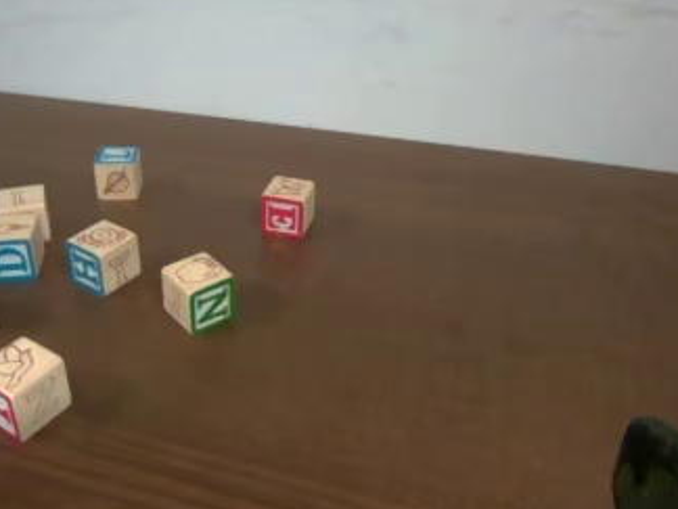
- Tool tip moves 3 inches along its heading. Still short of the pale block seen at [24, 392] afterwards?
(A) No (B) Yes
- (B) Yes
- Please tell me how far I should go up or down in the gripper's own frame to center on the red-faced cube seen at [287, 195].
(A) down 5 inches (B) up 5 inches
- (A) down 5 inches
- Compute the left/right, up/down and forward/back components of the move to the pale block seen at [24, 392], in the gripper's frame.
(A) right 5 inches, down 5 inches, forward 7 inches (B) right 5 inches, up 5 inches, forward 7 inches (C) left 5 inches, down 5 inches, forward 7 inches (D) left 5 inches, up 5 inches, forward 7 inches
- (C) left 5 inches, down 5 inches, forward 7 inches
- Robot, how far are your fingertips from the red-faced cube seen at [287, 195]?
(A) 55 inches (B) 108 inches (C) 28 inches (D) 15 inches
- (D) 15 inches
